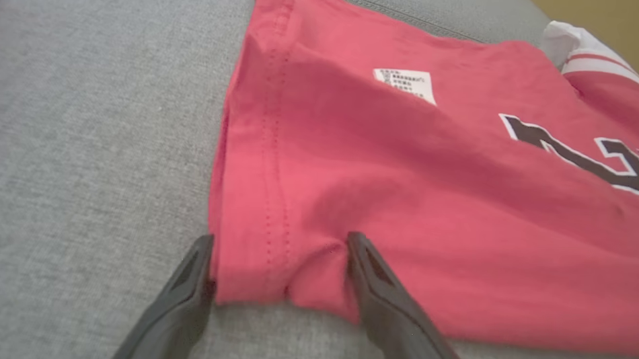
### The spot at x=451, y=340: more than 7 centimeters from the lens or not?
Yes

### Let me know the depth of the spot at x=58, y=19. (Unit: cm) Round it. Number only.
14

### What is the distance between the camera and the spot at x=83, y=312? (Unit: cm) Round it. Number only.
7

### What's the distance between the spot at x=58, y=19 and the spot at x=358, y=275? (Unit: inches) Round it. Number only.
7

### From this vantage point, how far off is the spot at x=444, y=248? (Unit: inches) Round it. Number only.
4

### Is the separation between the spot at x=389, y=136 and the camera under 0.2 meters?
Yes

